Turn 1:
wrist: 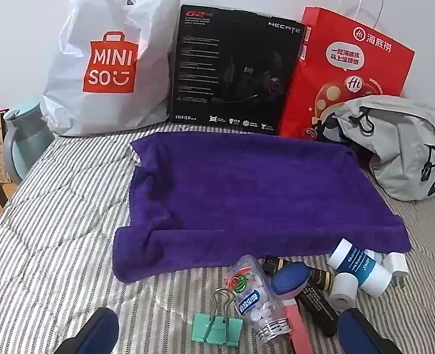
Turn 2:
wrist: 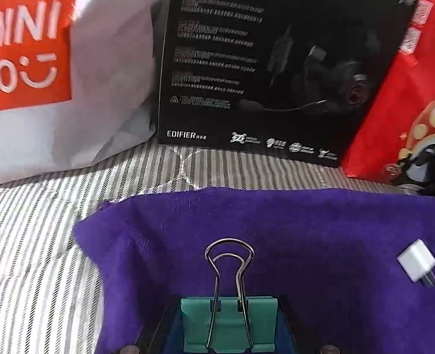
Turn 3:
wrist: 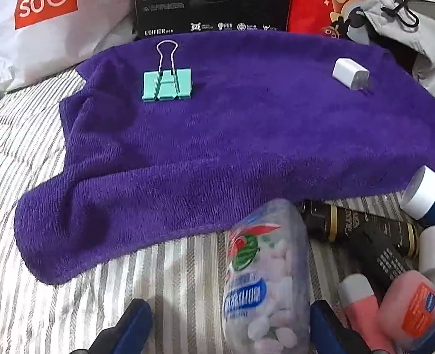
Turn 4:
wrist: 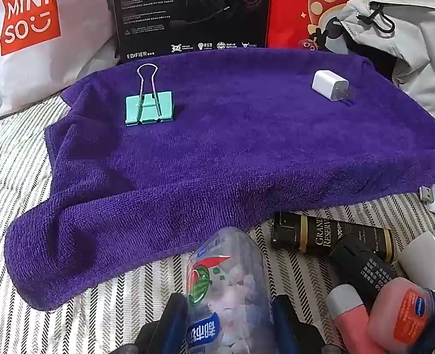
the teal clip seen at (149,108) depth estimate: 8.7 inches
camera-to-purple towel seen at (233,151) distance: 7.6 inches
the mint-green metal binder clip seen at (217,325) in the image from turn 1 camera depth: 7.7 inches
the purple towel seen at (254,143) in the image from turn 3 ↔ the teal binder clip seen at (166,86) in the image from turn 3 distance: 3.7 inches
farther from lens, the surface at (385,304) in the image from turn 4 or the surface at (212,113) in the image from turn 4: the surface at (212,113) in the image from turn 4
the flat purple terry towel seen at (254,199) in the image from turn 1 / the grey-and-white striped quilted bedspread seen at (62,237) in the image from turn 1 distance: 9.9 inches
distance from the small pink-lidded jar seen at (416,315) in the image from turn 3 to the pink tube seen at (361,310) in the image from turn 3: 1.1 inches
